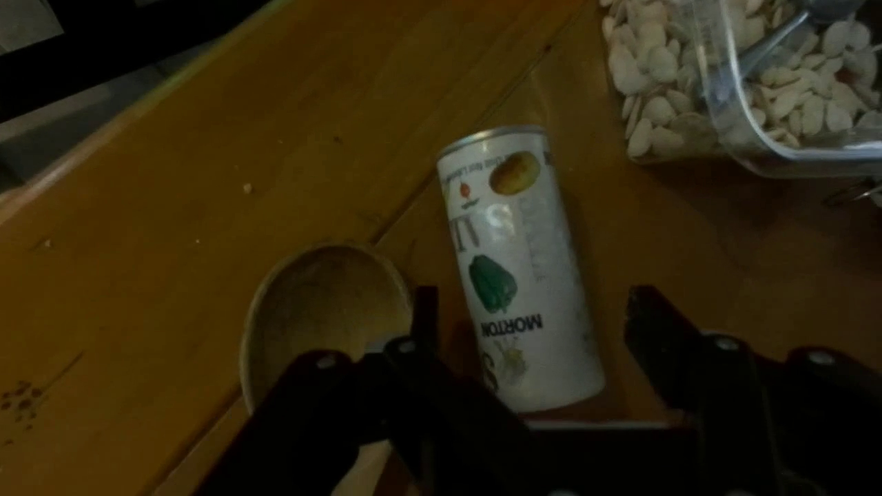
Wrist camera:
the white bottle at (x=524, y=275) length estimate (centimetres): 8.9
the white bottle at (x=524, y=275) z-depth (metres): 0.156
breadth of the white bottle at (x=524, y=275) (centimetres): 3.8
